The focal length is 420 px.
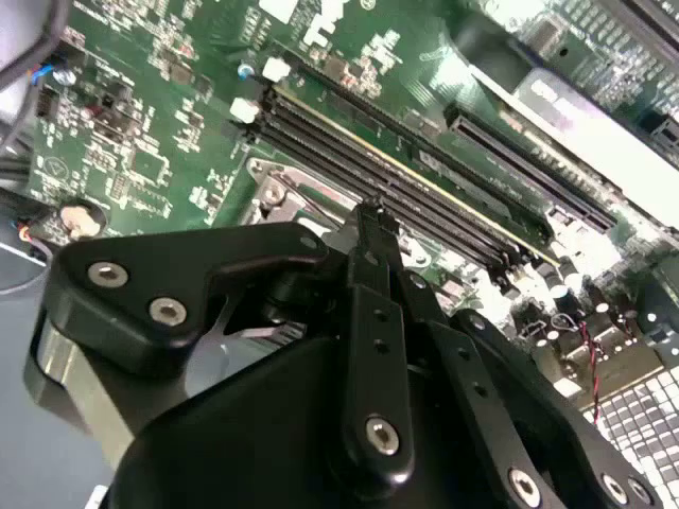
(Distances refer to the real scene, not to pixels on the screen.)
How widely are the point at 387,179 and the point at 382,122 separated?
0.03m

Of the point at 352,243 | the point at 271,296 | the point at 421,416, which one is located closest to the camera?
the point at 421,416

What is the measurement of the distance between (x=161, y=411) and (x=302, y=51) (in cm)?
14.1

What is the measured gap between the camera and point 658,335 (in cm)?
21.3

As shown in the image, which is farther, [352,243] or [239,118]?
[239,118]

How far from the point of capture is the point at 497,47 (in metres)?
0.16

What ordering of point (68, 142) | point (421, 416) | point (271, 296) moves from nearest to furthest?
point (421, 416) < point (271, 296) < point (68, 142)

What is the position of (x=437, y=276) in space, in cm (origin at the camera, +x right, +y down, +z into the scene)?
(5.3, 1.3, 22.3)

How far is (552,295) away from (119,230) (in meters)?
0.23

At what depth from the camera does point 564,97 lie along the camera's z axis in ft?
0.53

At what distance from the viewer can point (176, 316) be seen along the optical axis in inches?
2.84

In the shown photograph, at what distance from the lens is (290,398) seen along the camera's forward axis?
7.3cm

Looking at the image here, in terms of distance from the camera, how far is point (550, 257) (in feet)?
0.66

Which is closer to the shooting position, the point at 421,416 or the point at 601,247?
the point at 421,416

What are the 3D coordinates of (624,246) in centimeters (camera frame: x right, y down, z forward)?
(14.1, -0.2, 20.5)

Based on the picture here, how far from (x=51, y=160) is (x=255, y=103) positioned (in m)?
0.11

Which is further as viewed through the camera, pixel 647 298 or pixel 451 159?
pixel 647 298

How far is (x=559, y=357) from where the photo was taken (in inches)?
9.49

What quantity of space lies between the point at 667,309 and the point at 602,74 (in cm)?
12.5

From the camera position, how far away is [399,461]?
6.2 centimetres

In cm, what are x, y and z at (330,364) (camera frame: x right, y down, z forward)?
(-0.1, 2.3, 8.4)

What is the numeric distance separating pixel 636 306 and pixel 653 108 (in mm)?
107

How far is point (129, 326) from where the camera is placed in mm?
67
